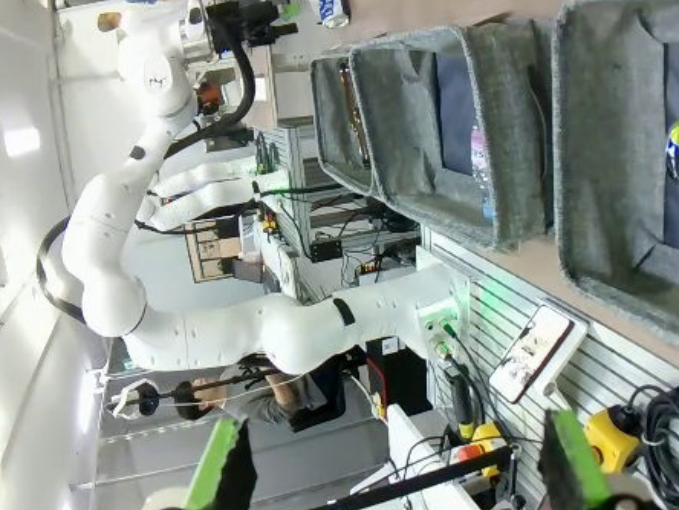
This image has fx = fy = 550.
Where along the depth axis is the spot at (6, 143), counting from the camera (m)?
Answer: 3.64
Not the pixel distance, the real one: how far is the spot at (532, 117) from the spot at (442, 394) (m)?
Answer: 0.85
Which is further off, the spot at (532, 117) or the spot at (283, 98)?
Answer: spot at (283, 98)
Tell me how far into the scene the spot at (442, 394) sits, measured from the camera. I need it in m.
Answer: 1.19
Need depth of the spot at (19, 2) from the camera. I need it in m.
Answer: 4.04
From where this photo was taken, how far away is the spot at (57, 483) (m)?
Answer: 3.31
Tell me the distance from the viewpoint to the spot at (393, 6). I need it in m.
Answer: 0.80
